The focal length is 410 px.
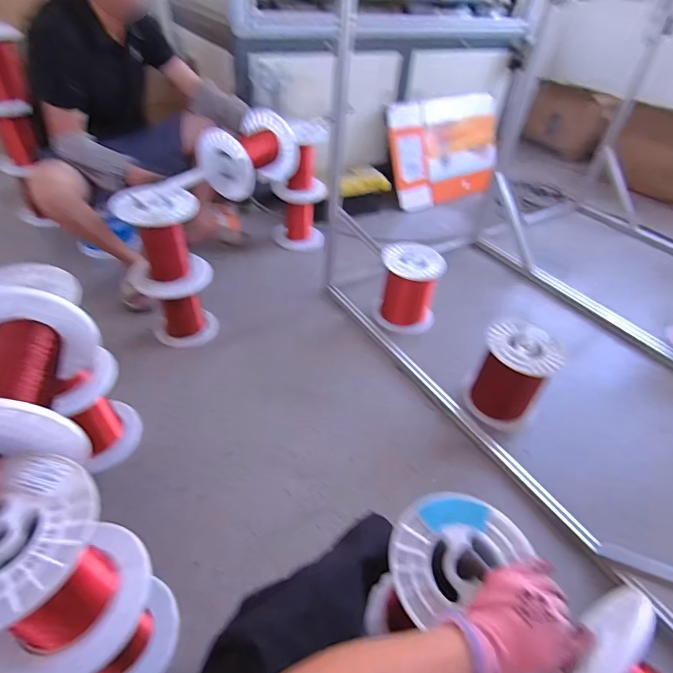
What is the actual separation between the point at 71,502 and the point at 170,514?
48.5 centimetres

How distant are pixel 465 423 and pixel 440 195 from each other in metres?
1.414

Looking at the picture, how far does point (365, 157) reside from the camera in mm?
1974

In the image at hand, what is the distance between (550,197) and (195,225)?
75.01 inches

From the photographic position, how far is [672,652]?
802 mm

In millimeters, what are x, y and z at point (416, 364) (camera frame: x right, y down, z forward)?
(252, 88, 1292)

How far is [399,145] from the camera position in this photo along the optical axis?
1901mm

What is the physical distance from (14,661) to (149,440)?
0.516 meters

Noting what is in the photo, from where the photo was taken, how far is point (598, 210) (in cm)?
214.5

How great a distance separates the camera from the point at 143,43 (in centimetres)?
128.6

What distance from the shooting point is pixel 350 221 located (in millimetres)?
1406

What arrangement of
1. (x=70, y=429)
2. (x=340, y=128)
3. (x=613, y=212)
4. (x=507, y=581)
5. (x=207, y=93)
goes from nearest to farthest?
(x=507, y=581) → (x=70, y=429) → (x=340, y=128) → (x=207, y=93) → (x=613, y=212)

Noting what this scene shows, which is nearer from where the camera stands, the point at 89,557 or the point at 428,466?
the point at 89,557

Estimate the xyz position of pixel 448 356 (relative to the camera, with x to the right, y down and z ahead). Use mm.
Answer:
(346, 63, 1267)

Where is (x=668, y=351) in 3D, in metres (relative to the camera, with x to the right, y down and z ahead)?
(1.119, 0.051, 1.380)

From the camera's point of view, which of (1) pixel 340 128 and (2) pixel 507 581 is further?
(1) pixel 340 128

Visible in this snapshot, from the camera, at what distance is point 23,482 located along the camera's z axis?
0.491 m

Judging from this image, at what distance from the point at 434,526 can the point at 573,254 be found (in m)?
2.302

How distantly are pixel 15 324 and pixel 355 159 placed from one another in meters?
1.707

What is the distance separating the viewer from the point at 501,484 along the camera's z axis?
1.018 m

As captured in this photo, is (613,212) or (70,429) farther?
(613,212)

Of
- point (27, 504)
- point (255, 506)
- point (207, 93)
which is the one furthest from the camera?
point (207, 93)

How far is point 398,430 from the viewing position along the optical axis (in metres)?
1.125
